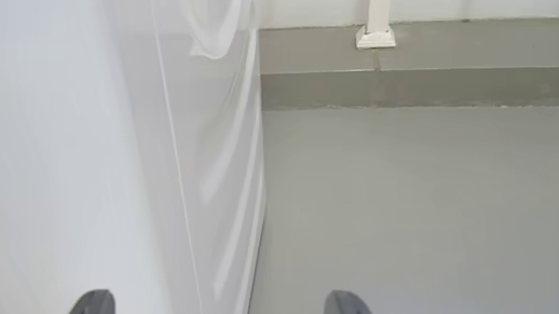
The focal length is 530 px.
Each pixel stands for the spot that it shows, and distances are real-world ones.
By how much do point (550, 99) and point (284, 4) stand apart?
17.13 inches

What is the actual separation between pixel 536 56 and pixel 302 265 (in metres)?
0.533

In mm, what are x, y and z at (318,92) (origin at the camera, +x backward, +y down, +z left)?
(-865, -99, -59)

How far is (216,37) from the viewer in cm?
34.3

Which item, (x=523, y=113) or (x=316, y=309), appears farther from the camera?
(x=523, y=113)

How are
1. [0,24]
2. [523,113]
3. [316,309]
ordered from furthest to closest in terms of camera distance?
[523,113]
[316,309]
[0,24]

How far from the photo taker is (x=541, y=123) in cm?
82.7

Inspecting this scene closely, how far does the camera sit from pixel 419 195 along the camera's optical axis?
69.5cm

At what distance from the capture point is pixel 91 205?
22.4 cm

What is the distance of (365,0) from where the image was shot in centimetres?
91.0

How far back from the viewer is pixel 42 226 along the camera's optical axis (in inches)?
9.14

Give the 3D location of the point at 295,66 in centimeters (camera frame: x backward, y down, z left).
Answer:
(-87.0, -14.1, -2.2)

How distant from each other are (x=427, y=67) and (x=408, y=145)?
13.8 centimetres

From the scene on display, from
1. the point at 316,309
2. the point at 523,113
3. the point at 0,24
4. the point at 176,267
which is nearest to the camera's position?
the point at 0,24

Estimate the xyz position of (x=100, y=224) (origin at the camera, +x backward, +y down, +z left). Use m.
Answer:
(-0.230, 0.031, 0.081)

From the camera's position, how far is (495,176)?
724mm

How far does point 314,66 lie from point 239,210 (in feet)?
1.536

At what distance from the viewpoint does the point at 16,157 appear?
21.3cm

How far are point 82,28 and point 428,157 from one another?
0.648 metres

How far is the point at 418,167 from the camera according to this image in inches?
29.46

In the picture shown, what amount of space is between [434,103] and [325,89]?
6.58 inches

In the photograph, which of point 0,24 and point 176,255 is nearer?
point 0,24

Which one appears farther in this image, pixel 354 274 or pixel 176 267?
pixel 354 274
